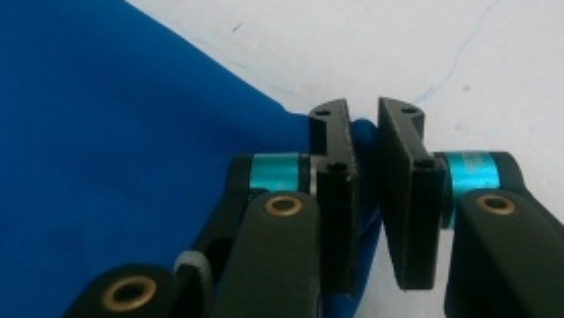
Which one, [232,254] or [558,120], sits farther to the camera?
[558,120]

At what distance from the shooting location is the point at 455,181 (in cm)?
8.1

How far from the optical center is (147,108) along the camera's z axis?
0.141 meters

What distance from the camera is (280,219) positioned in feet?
0.228

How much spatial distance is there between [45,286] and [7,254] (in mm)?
15

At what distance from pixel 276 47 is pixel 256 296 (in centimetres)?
12.1

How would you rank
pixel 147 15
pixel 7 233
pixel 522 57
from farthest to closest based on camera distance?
pixel 147 15 > pixel 522 57 > pixel 7 233

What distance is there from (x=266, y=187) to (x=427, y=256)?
0.034 m

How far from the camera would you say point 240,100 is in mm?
136

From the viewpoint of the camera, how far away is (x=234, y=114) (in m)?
0.133

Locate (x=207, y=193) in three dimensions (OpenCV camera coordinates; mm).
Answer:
(-20, 9, 124)

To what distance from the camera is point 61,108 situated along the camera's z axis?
14.8 cm

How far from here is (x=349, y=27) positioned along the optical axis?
16.2cm

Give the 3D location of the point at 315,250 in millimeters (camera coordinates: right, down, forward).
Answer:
(5, 13, 63)

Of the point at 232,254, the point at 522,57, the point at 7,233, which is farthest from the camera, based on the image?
the point at 522,57

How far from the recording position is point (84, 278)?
11.2 centimetres

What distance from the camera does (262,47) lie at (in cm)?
16.1

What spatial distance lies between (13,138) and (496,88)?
157 mm

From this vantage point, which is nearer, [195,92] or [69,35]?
[195,92]

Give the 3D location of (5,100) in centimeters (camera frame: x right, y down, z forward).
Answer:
(-9.1, -2.0, 15.2)

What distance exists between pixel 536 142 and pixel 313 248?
10.6 cm
